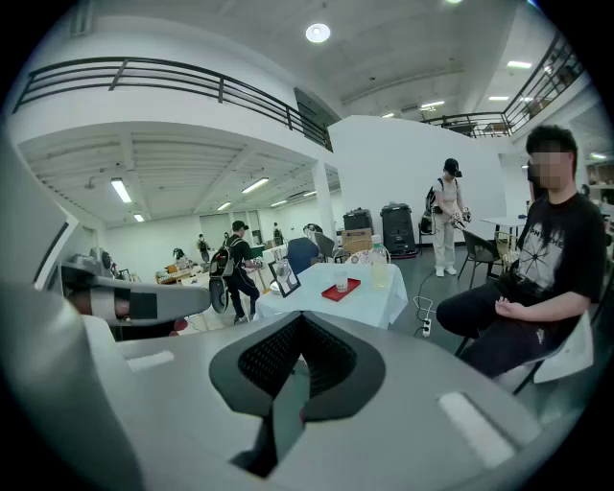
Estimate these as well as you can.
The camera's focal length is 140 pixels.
Query: What's the depth to the surface at (293, 235) in m?
Result: 6.35 m
Query: Who's farther from the camera here, the surface at (405, 314) or the surface at (392, 155)?
Result: the surface at (392, 155)
Query: Now determine: the surface at (182, 174) or the surface at (312, 280), which is farther from the camera?
Result: the surface at (182, 174)
Query: What depth does the camera see the surface at (317, 137) at in m?
Result: 3.44 m
Query: Tell me the distance from the viewpoint to the surface at (418, 162). Give it in m.
Result: 2.37 m
